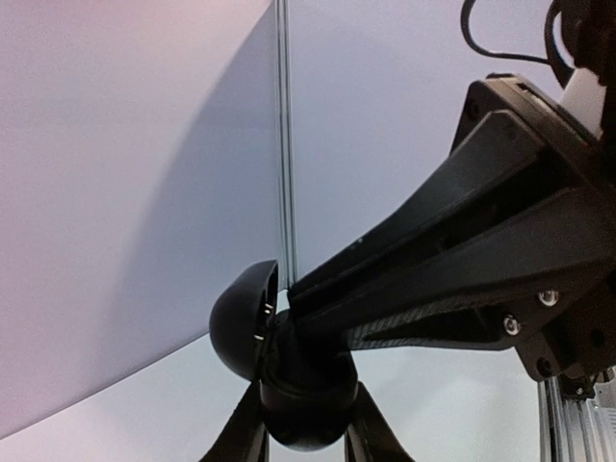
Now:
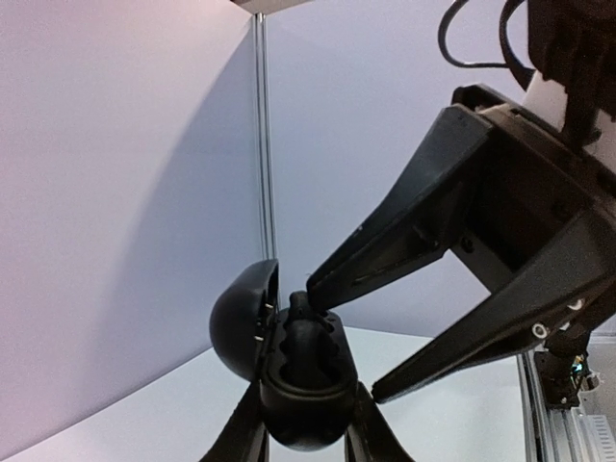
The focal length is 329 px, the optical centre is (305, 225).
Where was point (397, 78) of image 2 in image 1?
[421, 56]
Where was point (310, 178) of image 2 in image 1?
[330, 155]
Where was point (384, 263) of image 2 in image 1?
moved
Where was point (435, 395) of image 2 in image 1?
[451, 380]
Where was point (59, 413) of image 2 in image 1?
[67, 389]
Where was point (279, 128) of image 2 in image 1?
[299, 103]
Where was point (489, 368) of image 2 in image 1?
[505, 355]
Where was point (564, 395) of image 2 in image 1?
[580, 385]
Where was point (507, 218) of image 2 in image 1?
moved
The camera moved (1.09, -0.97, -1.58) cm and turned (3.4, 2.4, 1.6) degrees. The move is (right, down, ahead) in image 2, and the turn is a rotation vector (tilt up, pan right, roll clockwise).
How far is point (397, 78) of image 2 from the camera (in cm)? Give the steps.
Same point in image 1: (421, 56)
Lens distortion: too large to triangulate
Depth by eye ≈ 74.8 cm
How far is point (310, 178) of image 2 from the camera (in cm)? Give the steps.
Same point in image 1: (330, 155)
Lens distortion: small
Corrected for the turn = (330, 155) rotated by (-3.4, -2.4, -1.6) degrees = (314, 175)
Disparity in x = 314 − 310 = 4 px, too small to triangulate
Depth by eye ≈ 90.7 cm
